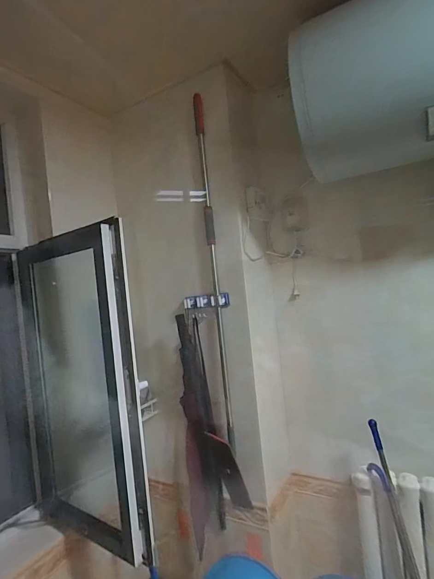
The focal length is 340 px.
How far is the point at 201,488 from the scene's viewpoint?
1.330 metres

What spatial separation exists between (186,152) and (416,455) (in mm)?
1529

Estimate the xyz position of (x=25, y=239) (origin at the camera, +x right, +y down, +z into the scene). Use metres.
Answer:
(-0.728, -0.191, 1.297)

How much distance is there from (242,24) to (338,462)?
168.0cm

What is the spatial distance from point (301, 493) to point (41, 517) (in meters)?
1.002

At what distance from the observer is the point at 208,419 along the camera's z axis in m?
1.290

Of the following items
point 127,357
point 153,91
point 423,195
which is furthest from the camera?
point 153,91

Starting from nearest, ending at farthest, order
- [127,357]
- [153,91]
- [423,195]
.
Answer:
[127,357]
[423,195]
[153,91]

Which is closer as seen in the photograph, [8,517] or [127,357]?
[127,357]

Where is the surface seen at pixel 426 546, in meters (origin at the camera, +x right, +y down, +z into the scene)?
(0.700, 0.858, 1.141)

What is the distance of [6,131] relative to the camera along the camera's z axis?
50.08 inches

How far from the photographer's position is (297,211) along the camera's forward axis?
4.357ft

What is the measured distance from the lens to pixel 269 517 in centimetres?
121.9

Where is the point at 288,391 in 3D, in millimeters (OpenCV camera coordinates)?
(299, 425, 1429)

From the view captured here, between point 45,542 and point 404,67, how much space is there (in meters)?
1.866

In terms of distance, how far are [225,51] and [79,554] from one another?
1963 millimetres

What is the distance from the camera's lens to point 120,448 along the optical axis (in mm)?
947

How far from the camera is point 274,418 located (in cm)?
148.3

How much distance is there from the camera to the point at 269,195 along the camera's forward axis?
1.406 metres

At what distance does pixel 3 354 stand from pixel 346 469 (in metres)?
1.354

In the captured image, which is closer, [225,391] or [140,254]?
[225,391]

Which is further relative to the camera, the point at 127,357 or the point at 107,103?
the point at 107,103

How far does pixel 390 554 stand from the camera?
1.183 meters
